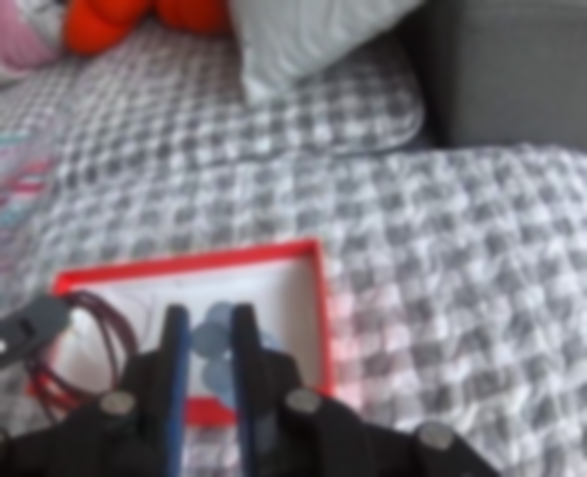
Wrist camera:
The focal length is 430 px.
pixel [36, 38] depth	0.674 m
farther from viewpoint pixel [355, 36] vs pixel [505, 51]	pixel [355, 36]
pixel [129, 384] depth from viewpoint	0.082 m
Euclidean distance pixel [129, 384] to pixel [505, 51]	0.360 m
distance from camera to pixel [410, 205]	0.325 m
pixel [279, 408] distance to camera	0.079 m
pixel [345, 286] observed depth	0.295 m
